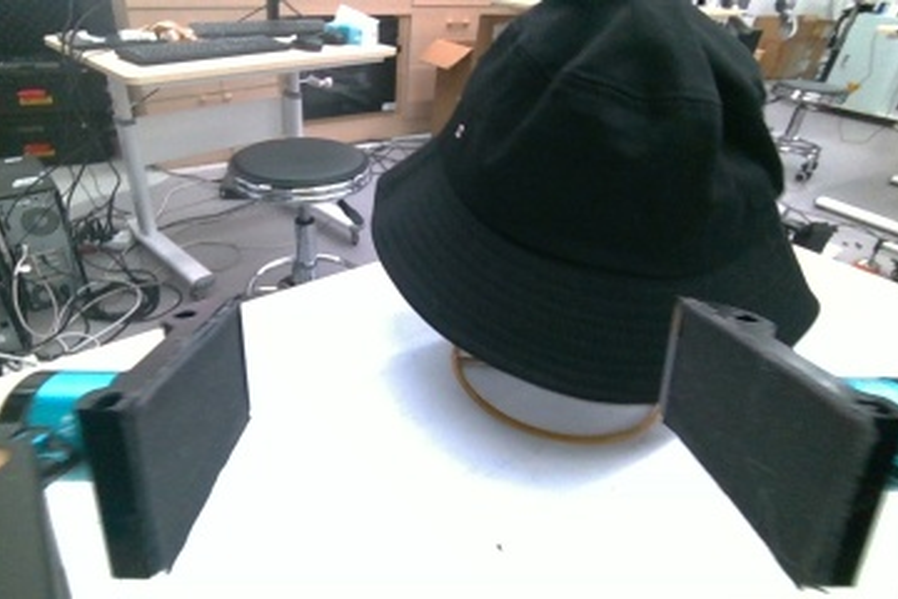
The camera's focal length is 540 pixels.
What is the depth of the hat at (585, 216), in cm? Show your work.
Actual size ≈ 20.4 cm
Edge pixels: (413, 308), (763, 122)
Apparent size = √((763 − 413)² + (308 − 122)²) = 396 px
Distance = focal length × actual size / apparent size = 540 × 20.4 / 396 = 27.8 cm
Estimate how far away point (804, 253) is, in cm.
63.9
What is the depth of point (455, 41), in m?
2.681
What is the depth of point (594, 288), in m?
0.281
